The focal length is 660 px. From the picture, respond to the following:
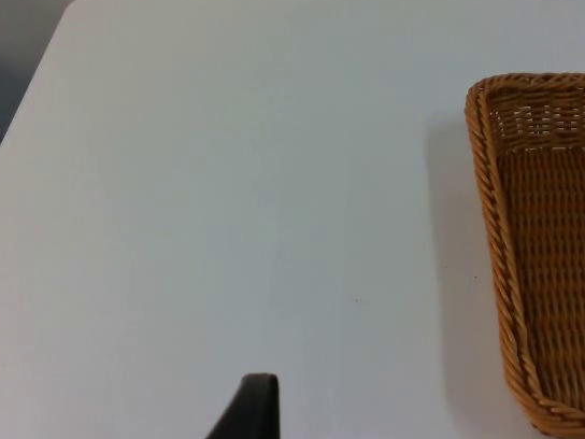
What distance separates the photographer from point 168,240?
1.671 feet

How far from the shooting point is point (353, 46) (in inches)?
26.25

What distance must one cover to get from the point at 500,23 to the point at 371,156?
0.24 metres

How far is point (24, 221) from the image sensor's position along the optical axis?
0.53m

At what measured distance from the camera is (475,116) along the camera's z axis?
49.5 centimetres

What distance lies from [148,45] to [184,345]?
360 mm

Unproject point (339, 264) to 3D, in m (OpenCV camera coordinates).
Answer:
(0.035, 0.033, 0.487)

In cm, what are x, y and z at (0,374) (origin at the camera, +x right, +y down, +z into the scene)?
(-19.3, 10.3, 43.9)

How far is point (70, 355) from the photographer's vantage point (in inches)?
17.59

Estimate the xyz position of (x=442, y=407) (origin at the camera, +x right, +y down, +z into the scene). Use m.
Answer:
(0.094, 0.117, 0.411)

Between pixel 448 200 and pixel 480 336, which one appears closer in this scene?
pixel 480 336

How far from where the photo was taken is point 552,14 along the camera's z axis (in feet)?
2.25

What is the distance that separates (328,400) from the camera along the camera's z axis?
16.46 inches

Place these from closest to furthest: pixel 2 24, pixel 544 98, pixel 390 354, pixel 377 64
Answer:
pixel 390 354 → pixel 544 98 → pixel 377 64 → pixel 2 24

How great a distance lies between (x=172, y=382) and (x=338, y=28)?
1.368 feet

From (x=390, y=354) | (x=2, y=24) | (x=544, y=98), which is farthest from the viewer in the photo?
(x=2, y=24)

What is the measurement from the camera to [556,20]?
678 millimetres

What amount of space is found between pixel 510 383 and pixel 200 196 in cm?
28.6

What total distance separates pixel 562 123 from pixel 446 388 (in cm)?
24.6

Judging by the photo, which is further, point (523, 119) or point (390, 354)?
point (523, 119)

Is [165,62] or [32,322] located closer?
[32,322]

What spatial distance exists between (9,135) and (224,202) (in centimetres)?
21.8

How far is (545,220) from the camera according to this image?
1.608 ft
